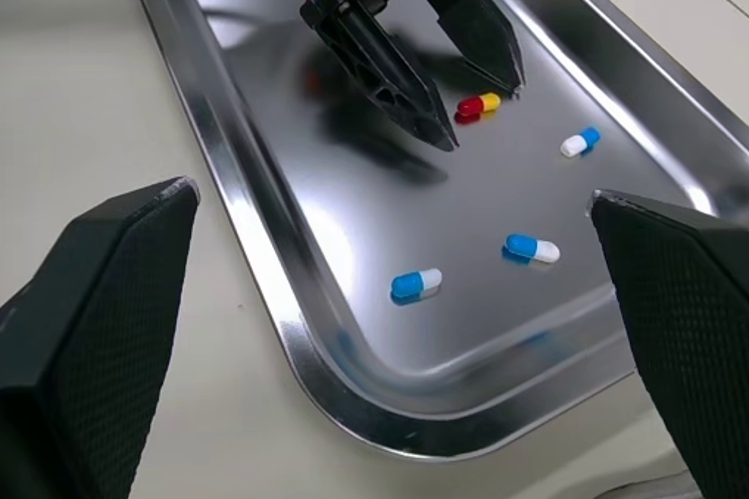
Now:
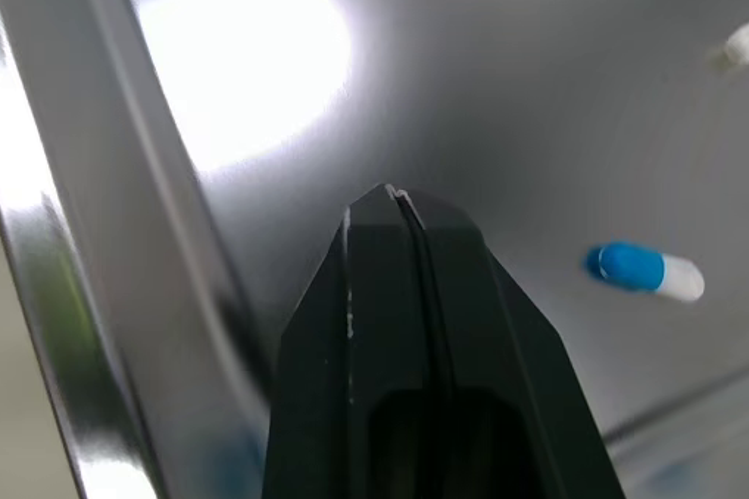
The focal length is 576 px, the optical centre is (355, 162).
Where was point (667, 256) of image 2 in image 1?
[539, 240]
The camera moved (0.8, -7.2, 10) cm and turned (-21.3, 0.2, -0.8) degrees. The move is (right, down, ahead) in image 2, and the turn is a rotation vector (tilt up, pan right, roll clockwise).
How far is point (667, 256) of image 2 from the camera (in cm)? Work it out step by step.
Match in image 1: (539, 240)
Lens distortion: small
With the camera's turn undone = (539, 240) rotated by (21.3, -0.2, 0.8) degrees = (541, 25)
Shift in y = 25 - 256 = -231 px
Pixels from centre = 25 - 162 = -137 px
Depth = (focal length * move down - pixels from centre * move ahead) / shift = (576 * (-7.2) - (-137) * 10) / (-231) = (-4147.2 - (-1370)) / (-231) = -2777.2 / (-231) = 12.0 cm
